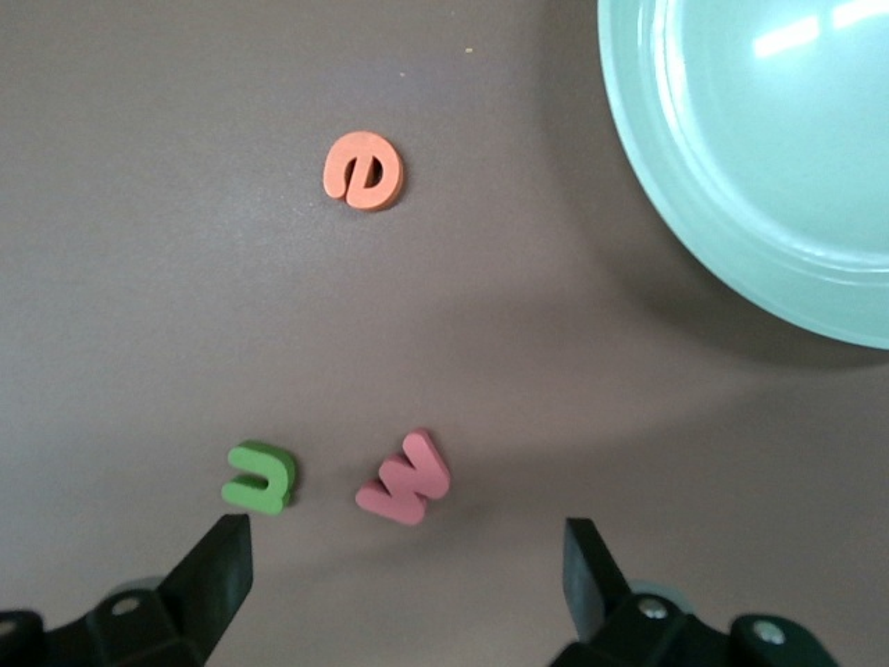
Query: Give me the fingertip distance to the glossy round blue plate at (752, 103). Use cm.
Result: 17.0 centimetres.
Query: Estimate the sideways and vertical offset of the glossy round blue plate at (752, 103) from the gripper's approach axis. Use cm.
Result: Right: 10.6 centimetres, then up: 13.1 centimetres.
